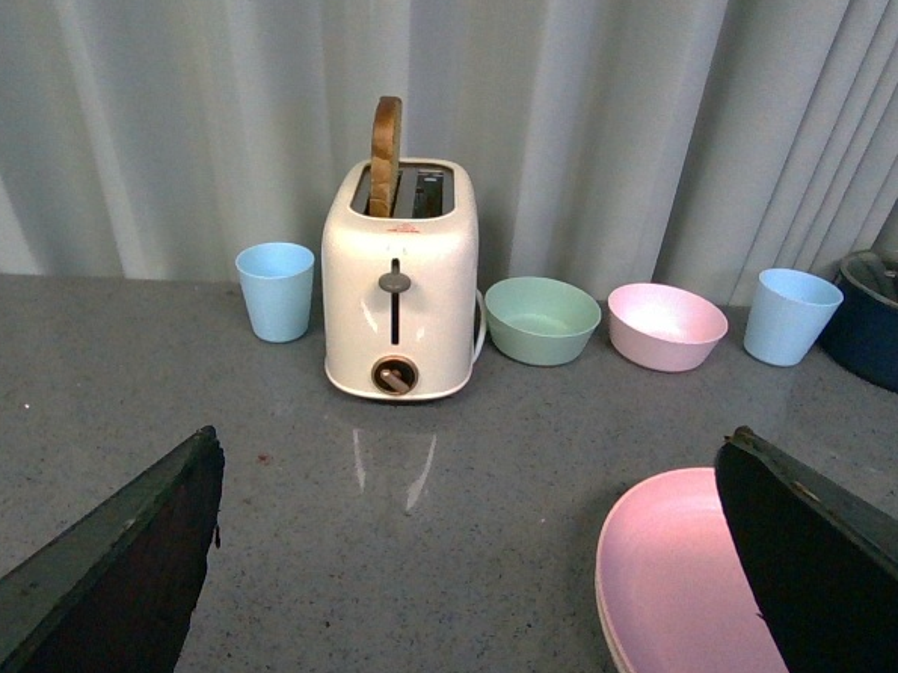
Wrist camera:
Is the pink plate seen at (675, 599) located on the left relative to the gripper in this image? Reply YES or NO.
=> NO
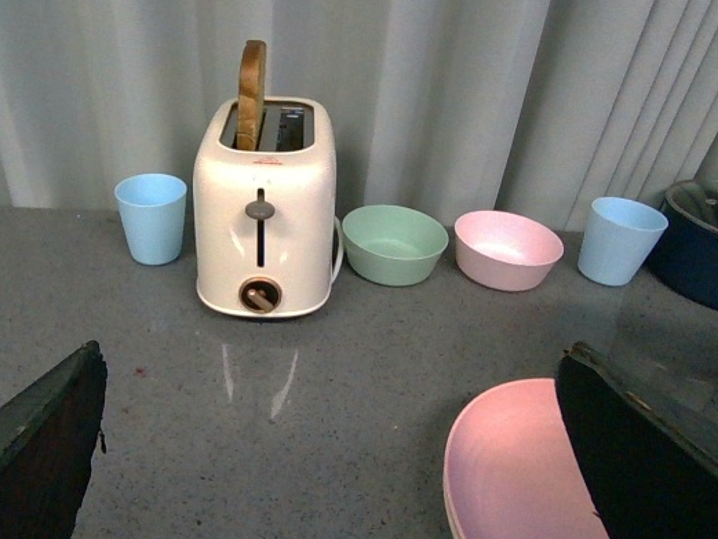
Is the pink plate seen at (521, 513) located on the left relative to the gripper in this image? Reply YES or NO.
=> NO
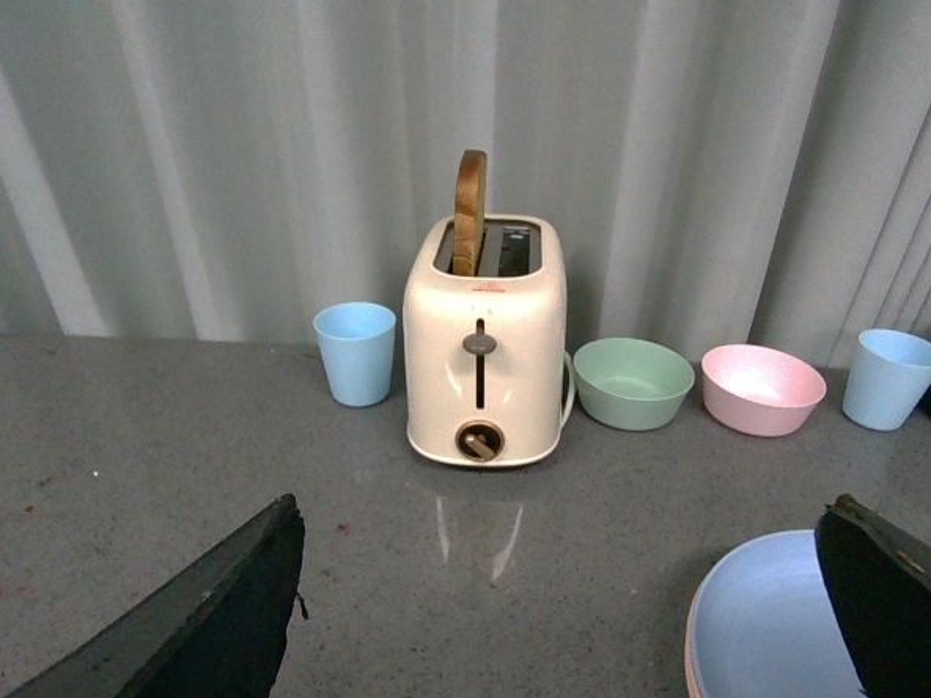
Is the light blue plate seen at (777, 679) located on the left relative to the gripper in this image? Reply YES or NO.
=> NO
